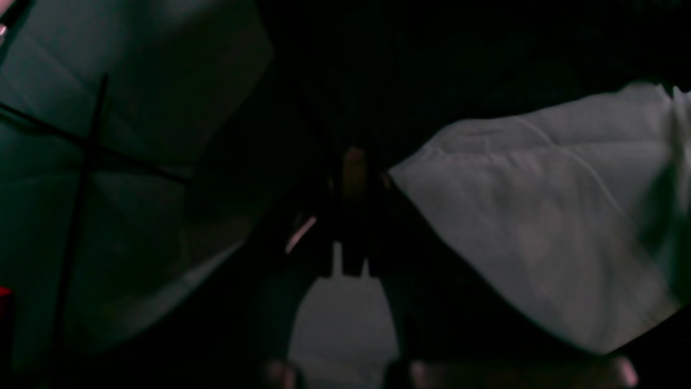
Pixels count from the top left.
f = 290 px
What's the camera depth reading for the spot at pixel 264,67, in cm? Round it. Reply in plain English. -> It's 18 cm away.
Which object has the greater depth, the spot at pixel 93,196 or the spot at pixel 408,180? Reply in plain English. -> The spot at pixel 408,180 is farther.
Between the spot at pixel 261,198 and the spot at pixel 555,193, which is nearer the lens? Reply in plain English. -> The closer one is the spot at pixel 261,198.
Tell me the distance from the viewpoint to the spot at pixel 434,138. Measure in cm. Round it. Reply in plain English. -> Its depth is about 22 cm.
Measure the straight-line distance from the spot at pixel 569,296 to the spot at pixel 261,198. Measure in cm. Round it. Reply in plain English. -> My estimate is 24 cm.
